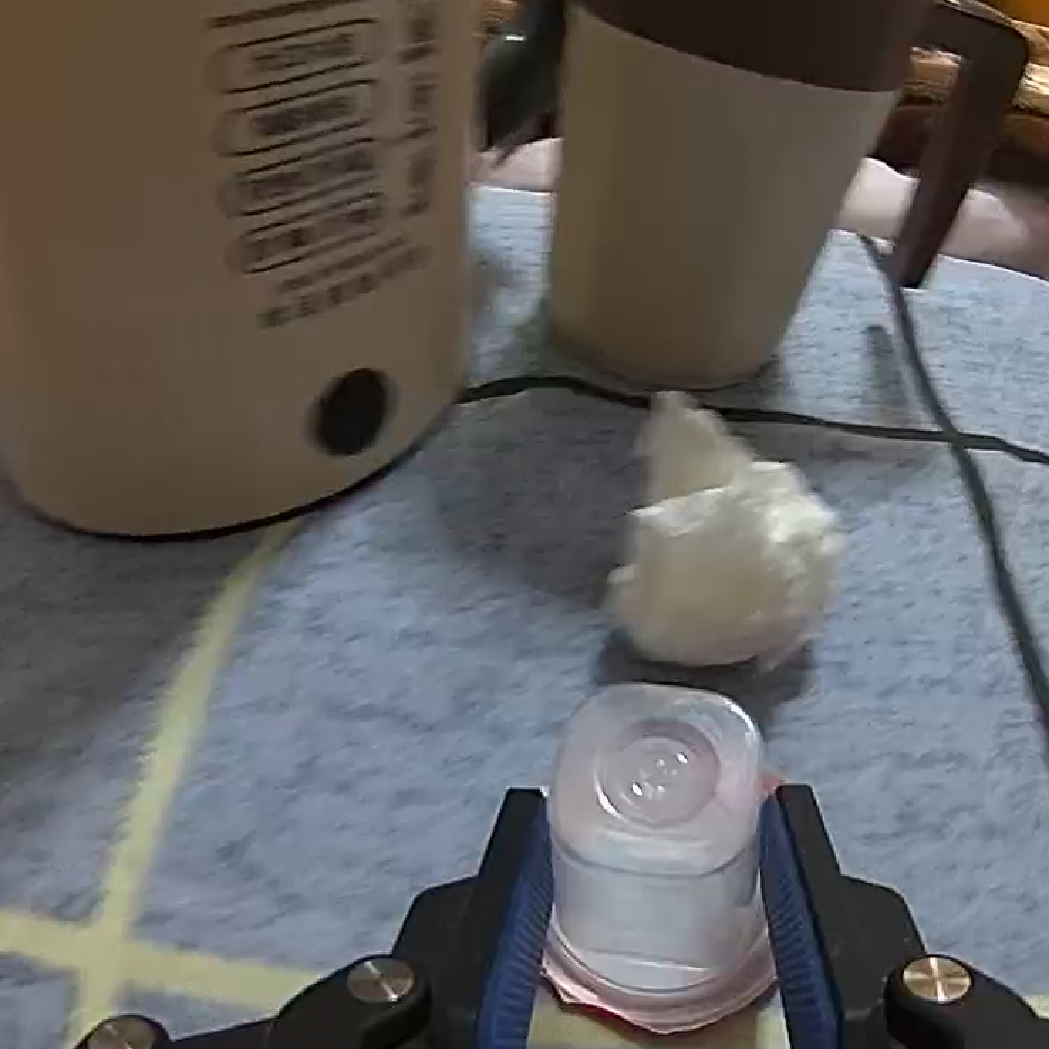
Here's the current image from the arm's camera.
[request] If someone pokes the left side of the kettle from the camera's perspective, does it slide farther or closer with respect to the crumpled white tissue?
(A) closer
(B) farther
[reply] A
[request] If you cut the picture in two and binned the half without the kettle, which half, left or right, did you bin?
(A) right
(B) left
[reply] A
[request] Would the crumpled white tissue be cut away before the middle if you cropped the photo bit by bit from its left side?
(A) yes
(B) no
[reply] B
